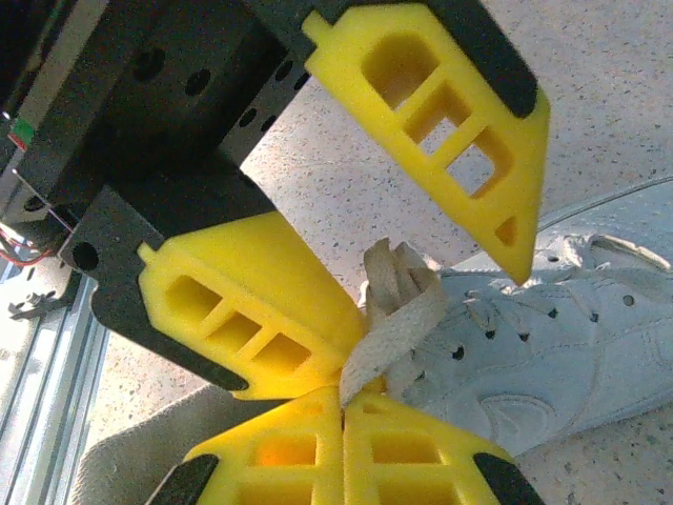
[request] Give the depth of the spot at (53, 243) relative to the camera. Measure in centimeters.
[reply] 39.4cm.
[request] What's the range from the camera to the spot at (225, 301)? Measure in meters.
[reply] 0.085m.
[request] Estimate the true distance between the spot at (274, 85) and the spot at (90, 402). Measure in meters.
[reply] 0.285m.
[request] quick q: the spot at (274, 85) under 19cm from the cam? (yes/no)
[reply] Yes.
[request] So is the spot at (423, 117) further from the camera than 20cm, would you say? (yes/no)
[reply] No.
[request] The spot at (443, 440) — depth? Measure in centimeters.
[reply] 6.7cm.
